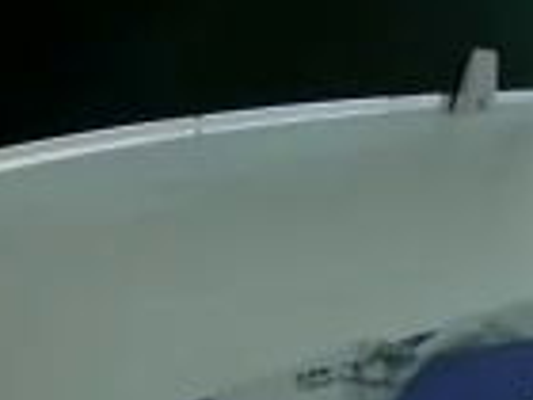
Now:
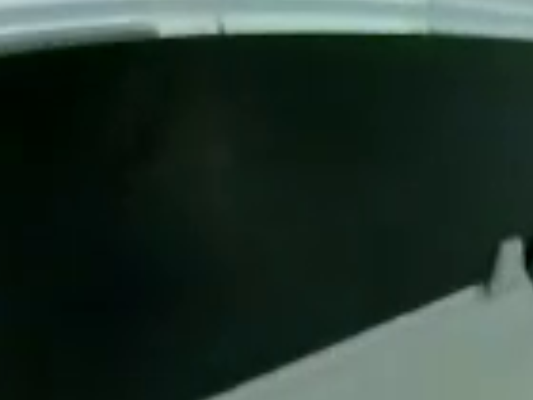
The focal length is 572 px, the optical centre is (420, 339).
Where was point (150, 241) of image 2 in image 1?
out of view
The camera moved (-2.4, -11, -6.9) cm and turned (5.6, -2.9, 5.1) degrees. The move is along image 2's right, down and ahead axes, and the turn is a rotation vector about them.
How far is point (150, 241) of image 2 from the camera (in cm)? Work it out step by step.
Match in image 1: out of view, so can't triangulate
Depth ≈ 29.9 cm
